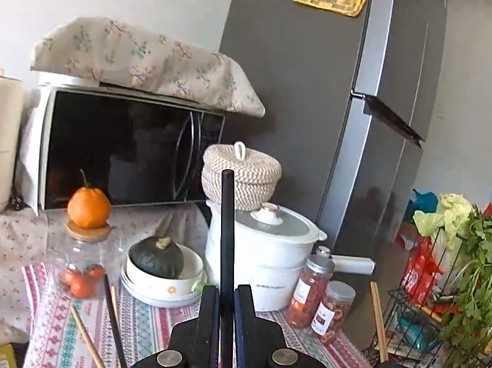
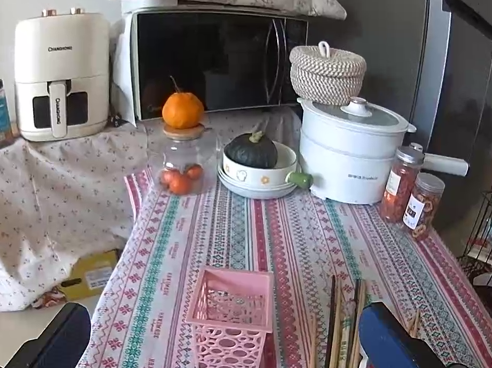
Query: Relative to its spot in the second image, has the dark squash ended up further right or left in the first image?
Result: left
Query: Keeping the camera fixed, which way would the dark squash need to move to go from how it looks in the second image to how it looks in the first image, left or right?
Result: left
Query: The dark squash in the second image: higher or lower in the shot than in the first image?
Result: higher
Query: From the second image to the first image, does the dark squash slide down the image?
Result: yes
